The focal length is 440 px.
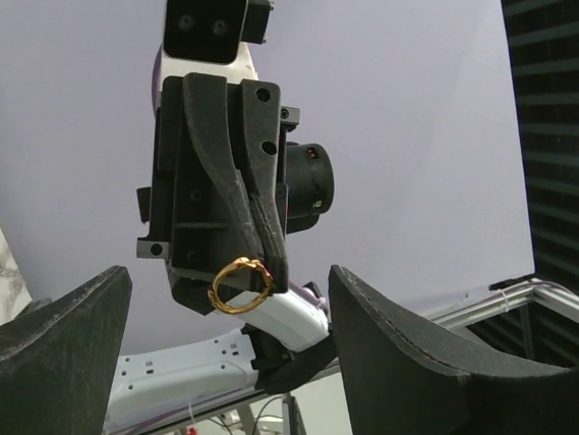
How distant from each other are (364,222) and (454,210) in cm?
18.1

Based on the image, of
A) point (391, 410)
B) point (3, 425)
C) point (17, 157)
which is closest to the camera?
point (3, 425)

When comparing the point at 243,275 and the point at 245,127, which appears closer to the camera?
the point at 243,275

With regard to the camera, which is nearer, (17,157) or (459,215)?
(17,157)

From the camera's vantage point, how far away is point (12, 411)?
6.8cm

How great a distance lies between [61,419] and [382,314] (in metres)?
0.072

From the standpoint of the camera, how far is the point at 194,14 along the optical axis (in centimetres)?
22.5

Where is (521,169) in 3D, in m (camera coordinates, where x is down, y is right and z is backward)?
(-0.092, 0.445, -0.892)

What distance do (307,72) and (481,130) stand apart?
1.149ft

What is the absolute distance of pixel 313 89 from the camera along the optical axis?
0.777 metres

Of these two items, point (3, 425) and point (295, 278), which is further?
point (295, 278)

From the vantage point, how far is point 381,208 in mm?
853

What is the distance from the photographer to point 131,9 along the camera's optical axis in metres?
0.700

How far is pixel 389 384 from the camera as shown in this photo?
3.45 inches

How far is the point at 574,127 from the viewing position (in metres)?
2.405

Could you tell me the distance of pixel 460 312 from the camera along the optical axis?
925 mm

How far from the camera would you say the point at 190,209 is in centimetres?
21.5

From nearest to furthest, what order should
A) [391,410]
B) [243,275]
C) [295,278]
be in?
[391,410] < [243,275] < [295,278]

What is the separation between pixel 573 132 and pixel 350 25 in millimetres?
2154

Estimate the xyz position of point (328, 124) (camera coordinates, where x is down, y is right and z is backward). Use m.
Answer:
(-0.165, 0.066, -0.796)

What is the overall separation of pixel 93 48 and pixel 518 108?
8.547 feet

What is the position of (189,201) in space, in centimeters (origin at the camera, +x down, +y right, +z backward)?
(-0.8, -5.0, -21.6)

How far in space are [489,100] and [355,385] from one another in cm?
85.4
